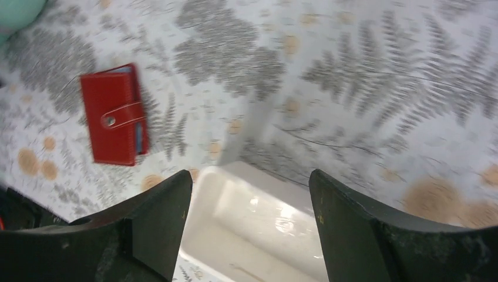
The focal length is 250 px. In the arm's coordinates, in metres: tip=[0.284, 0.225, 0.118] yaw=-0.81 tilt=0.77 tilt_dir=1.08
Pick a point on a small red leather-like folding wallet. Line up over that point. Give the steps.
Small red leather-like folding wallet: pixel (109, 86)
Going straight down, the gripper lands at: (283, 145)
Error right in the image: about -0.188 m
Error up in the image: about 0.062 m
Image right, in the arm's axes = (cos(yaw), sin(yaw)) = (cos(-0.81), sin(-0.81)) = (0.689, -0.724)
Image up, in the arm's axes = (-sin(yaw), cos(yaw)) = (0.724, 0.689)
Move = error right * image right + error up * image up = -0.188 * (0.689, -0.724) + 0.062 * (0.724, 0.689) = (-0.085, 0.179) m
Target = tip + move = (0.284, 0.225) + (-0.085, 0.179) = (0.199, 0.404) m
Length of the move = sqrt((-0.085)^2 + 0.179^2) = 0.198 m
Lined up already (within 0.02 m)? 0.198 >= 0.02, so no
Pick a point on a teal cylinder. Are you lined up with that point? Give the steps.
Teal cylinder: pixel (16, 16)
Going straight down, the gripper lands at: (283, 145)
Error right in the image: about -0.305 m
Error up in the image: about 0.142 m
Image right, in the arm's axes = (cos(yaw), sin(yaw)) = (cos(-0.81), sin(-0.81)) = (0.689, -0.724)
Image up, in the arm's axes = (-sin(yaw), cos(yaw)) = (0.724, 0.689)
Move = error right * image right + error up * image up = -0.305 * (0.689, -0.724) + 0.142 * (0.724, 0.689) = (-0.107, 0.319) m
Target = tip + move = (0.284, 0.225) + (-0.107, 0.319) = (0.177, 0.544) m
Length of the move = sqrt((-0.107)^2 + 0.319^2) = 0.336 m
Lined up (within 0.02 m)? 0.336 >= 0.02, so no
